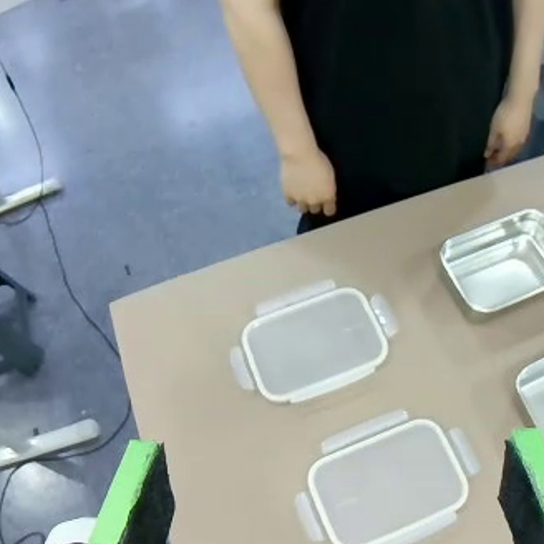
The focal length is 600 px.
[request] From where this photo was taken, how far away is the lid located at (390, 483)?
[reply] 0.740 metres
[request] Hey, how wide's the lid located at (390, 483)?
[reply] 0.190 metres
